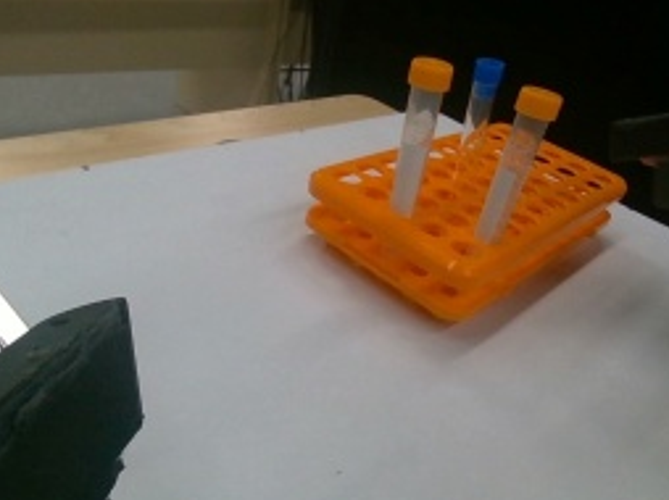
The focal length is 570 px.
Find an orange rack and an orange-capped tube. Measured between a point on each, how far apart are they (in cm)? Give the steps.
Orange rack: pixel (454, 272), depth ~ 29.6 cm
Orange-capped tube: pixel (430, 72), depth ~ 27.6 cm
Difference across the image ~ 9.7 cm
Depth difference = 29.6 - 27.6 = 2.0 cm
Straight-line distance = sqrt(difference across the image**2 + depth difference**2) = sqrt(9.7**2 + 2.0**2) = 9.9 cm
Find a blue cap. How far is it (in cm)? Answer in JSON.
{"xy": [488, 64], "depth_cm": 32.7}
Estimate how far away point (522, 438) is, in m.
0.276
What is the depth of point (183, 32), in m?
1.618
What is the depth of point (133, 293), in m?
0.300
